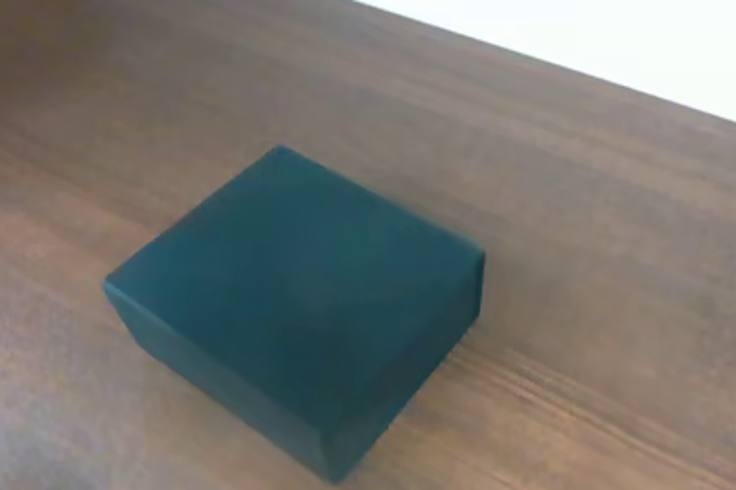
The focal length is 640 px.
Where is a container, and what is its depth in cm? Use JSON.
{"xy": [295, 305], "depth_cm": 42.9}
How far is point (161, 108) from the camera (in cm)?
67.7
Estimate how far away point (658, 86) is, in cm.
69.9
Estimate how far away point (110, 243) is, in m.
0.570
